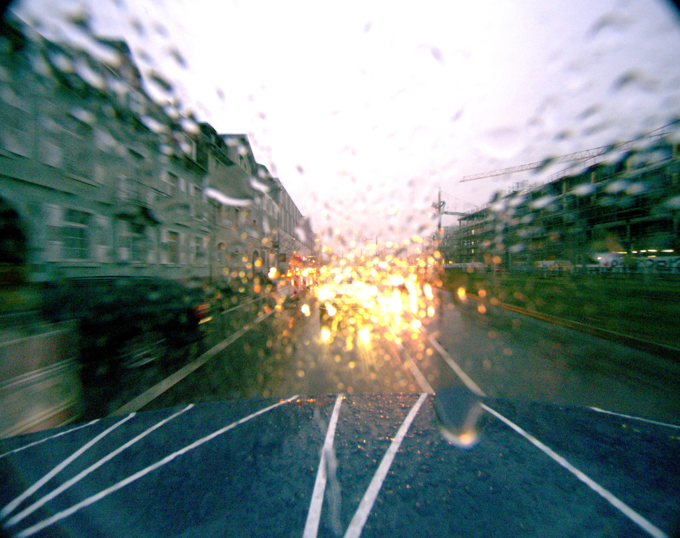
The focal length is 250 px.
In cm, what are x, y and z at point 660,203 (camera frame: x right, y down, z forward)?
(4932, -1008, 3784)

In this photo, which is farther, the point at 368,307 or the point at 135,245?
the point at 135,245

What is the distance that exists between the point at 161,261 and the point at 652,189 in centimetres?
7235

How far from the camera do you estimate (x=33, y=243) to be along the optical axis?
8.17 m

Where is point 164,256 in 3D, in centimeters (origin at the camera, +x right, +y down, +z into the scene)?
(-999, -68, 1422)

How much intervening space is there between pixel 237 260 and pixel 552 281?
3659 cm

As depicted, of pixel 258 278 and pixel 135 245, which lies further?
pixel 258 278

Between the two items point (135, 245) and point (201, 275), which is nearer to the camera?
point (135, 245)

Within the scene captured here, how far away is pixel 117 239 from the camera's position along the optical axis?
11214 millimetres

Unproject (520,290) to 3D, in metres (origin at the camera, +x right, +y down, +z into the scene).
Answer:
(14.36, 1.72, 19.63)

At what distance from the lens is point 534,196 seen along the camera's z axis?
5821 cm

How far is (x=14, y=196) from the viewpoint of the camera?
767cm

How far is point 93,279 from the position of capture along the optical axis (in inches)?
400

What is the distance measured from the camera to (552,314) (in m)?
8.13

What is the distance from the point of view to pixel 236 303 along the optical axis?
40.3 feet

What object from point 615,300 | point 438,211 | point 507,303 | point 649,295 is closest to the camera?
point 507,303

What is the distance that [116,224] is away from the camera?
36.7ft

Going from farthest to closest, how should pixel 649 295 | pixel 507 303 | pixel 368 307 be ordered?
1. pixel 649 295
2. pixel 507 303
3. pixel 368 307

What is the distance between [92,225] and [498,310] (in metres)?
16.2

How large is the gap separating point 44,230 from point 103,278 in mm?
2733

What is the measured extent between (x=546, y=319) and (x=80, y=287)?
1629 centimetres

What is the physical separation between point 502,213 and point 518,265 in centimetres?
1837

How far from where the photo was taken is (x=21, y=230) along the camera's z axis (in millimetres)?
7986
